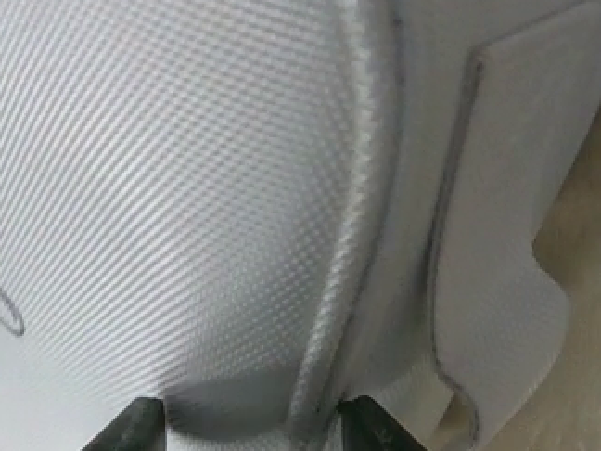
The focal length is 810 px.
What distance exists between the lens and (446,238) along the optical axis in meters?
0.128

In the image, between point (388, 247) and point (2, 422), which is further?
point (2, 422)

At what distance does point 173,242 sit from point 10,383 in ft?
0.341

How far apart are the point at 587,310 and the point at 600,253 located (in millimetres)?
16

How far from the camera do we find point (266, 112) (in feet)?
0.356

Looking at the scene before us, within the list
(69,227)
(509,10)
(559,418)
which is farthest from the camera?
(559,418)

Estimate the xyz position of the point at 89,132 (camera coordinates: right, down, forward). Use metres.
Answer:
(-0.034, -0.015, 0.132)

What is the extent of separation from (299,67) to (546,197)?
0.080 metres

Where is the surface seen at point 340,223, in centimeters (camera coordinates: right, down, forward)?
(0.5, 0.0, 11.1)

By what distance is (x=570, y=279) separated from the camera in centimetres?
18.9

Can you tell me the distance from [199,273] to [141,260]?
0.045 feet

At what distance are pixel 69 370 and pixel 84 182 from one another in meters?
0.054

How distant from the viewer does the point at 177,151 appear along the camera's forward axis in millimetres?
120

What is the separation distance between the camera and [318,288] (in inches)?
4.57

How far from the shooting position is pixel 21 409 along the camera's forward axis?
20.7 cm

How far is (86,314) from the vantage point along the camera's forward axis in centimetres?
15.6

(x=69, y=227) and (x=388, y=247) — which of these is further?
(x=69, y=227)

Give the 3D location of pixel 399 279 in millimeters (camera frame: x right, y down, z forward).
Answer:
(15, 8, 124)

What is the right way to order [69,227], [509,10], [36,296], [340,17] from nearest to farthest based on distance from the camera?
[340,17], [509,10], [69,227], [36,296]

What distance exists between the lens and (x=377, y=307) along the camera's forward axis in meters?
0.122

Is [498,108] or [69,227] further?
[69,227]

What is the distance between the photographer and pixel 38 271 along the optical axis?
164 mm

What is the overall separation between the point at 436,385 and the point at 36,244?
0.085m
